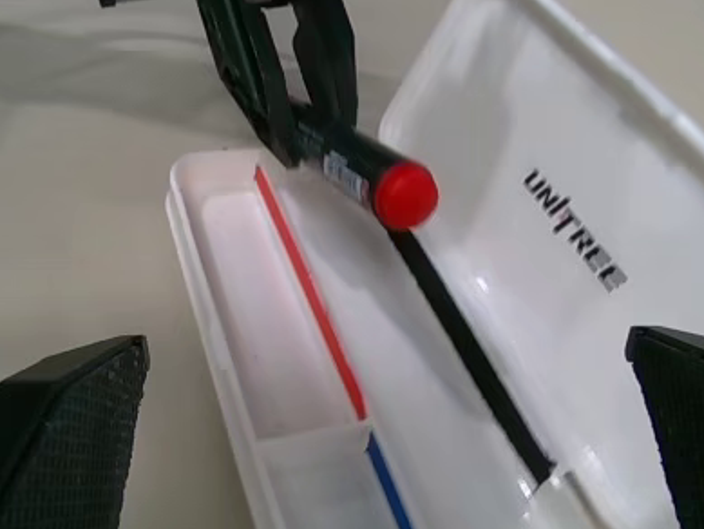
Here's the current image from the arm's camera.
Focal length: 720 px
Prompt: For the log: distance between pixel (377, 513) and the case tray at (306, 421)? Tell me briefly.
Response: The Euclidean distance from pixel (377, 513) to the case tray at (306, 421) measures 0.036m.

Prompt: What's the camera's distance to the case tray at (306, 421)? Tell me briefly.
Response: The case tray at (306, 421) lies at roughly 0.220m from the camera.

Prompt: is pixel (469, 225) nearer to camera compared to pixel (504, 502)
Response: No.

